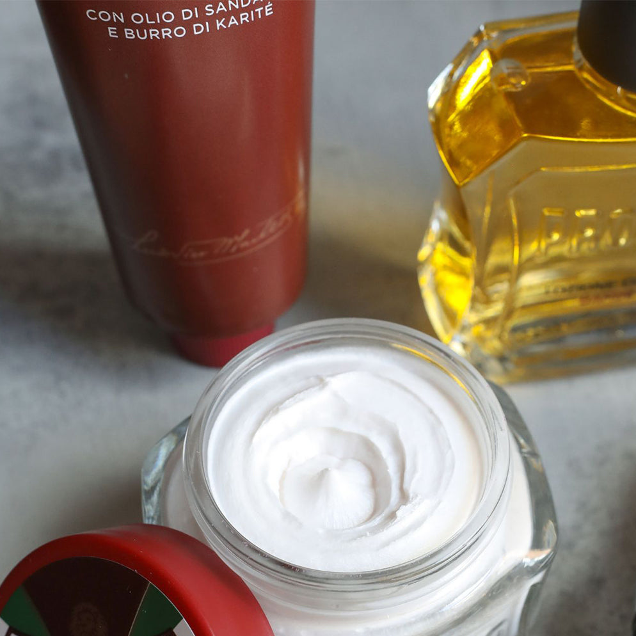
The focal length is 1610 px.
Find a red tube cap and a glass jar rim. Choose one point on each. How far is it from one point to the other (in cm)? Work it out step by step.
Red tube cap: pixel (217, 345), depth ≈ 33.8 cm
Glass jar rim: pixel (344, 336), depth ≈ 30.0 cm
Gap across the image ≈ 2.8 cm
Depth gap = 33.8 − 30.0 = 3.8 cm
Straight-line distance = √(gap across the image² + depth gap²) = √(2.8² + 3.8²) = 4.7 cm
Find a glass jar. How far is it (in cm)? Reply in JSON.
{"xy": [397, 604], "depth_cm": 27.4}
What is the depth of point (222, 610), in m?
0.27
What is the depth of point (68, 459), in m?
0.33
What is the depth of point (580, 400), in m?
0.35
